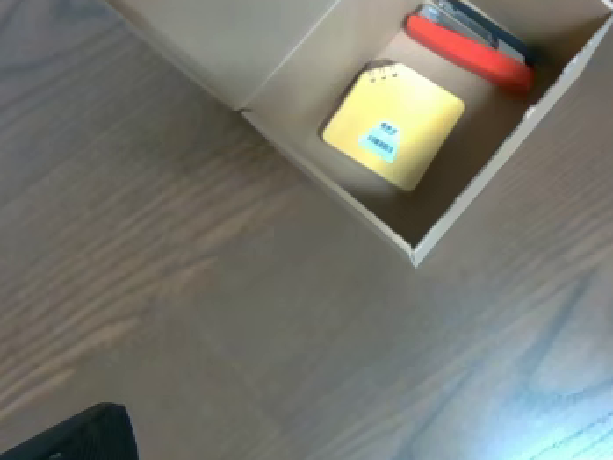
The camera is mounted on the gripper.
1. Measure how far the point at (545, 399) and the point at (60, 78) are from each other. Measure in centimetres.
approx. 45.4 centimetres
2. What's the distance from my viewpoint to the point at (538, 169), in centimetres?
approx. 40.2 centimetres
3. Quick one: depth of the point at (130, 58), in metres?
approx. 0.488 metres
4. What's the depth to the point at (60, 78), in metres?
approx. 0.498 metres
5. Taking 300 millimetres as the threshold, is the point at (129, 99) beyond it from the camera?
yes
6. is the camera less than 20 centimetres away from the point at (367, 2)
no
